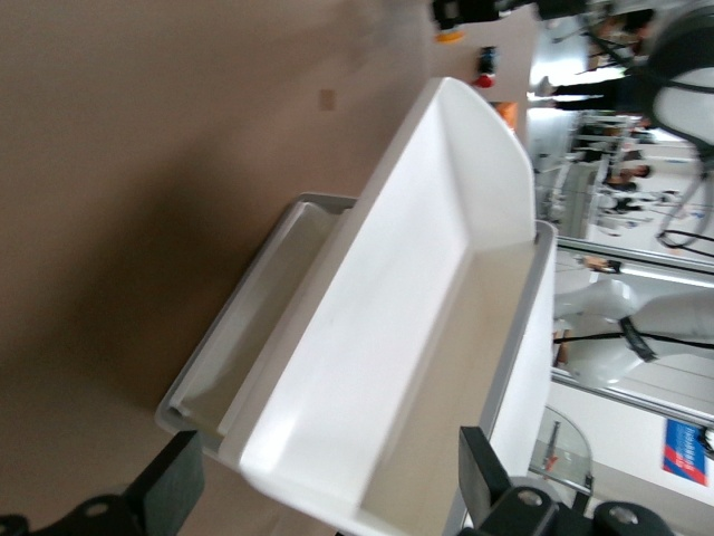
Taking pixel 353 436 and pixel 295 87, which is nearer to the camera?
pixel 353 436

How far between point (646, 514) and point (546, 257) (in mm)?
287

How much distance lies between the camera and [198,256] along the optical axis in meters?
0.41

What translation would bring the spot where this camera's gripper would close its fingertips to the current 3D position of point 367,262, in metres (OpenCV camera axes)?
(0.015, -0.068, 0.108)

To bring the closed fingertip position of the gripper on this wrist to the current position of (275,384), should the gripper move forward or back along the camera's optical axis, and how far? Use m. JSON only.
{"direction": "forward", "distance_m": 0.057}

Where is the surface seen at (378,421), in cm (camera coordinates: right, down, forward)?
(1.4, 11.7, 34.0)

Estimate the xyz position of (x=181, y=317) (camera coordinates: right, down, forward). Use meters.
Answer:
(-0.169, 0.042, 0.407)

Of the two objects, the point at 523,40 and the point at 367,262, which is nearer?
the point at 367,262

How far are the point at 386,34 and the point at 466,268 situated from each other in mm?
374

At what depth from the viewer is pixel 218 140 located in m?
0.40

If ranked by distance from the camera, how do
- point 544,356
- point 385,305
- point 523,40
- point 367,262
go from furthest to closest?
point 523,40 → point 544,356 → point 385,305 → point 367,262

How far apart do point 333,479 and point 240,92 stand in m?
0.35

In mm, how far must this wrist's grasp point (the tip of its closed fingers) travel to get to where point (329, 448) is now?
136

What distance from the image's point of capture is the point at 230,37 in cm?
38.6

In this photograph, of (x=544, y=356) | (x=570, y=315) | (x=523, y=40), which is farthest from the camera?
(x=523, y=40)

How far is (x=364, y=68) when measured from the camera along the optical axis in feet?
1.84

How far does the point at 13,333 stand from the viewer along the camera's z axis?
0.29 meters

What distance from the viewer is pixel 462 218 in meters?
0.39

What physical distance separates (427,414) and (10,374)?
313 millimetres

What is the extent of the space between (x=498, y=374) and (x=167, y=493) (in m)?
0.25

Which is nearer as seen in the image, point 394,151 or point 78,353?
point 394,151

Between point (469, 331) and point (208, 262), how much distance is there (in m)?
0.26

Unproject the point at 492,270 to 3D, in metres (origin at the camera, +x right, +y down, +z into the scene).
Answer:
(0.127, -0.002, 0.415)

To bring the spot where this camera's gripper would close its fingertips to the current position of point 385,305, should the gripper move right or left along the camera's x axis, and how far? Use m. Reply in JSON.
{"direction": "right", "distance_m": 0.028}

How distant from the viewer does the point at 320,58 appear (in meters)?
0.49

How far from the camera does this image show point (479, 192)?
36.7 centimetres

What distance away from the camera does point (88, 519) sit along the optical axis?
3.91 inches
